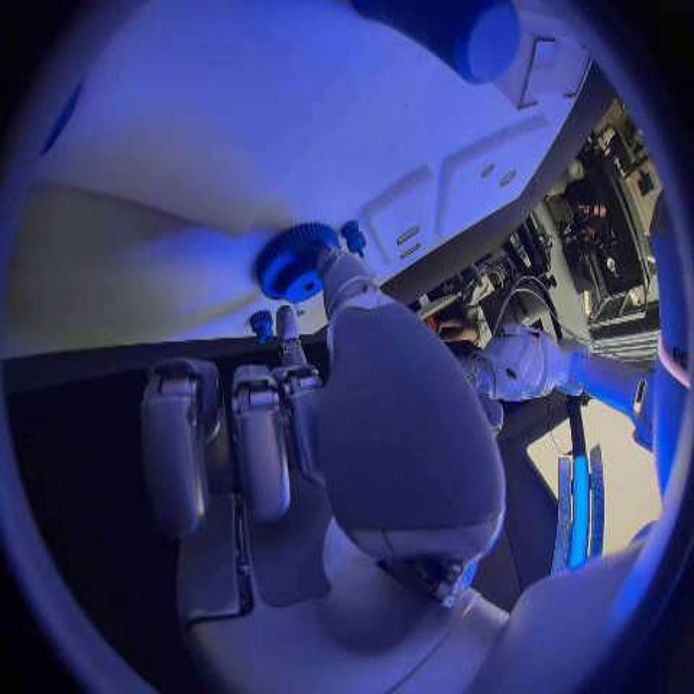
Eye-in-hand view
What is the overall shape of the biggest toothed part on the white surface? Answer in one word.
Round
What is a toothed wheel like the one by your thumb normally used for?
Transmitting rotation between machine parts
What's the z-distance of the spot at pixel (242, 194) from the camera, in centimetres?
I'd say 6.5 cm.
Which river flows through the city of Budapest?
The Danube
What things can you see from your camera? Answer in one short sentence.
I can see a robotic hand, a large blue gear, small blue gears, a white surface with recesses, and a robot arm in the background.
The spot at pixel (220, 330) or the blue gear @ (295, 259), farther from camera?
The farther one is the spot at pixel (220, 330).
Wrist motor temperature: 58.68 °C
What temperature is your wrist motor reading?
My wrist motor is reading 58.68 °C.
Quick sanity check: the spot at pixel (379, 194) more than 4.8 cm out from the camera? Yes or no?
Yes
